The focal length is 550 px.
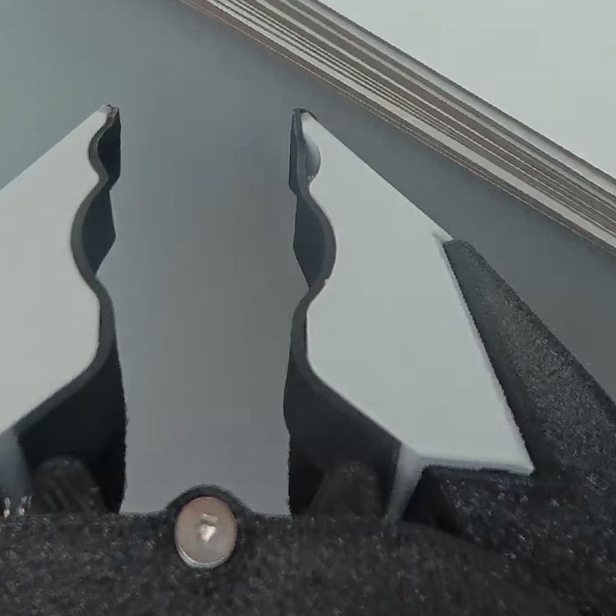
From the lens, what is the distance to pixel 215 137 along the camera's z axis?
0.669 ft

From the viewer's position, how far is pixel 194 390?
0.232 metres

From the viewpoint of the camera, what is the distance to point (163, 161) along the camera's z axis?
0.202m

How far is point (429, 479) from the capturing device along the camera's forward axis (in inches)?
2.79

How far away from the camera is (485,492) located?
6.9 centimetres

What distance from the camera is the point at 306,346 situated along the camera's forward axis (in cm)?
7.9

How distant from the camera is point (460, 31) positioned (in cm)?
14.1

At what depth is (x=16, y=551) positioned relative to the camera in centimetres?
5.3

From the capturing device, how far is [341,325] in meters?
0.083
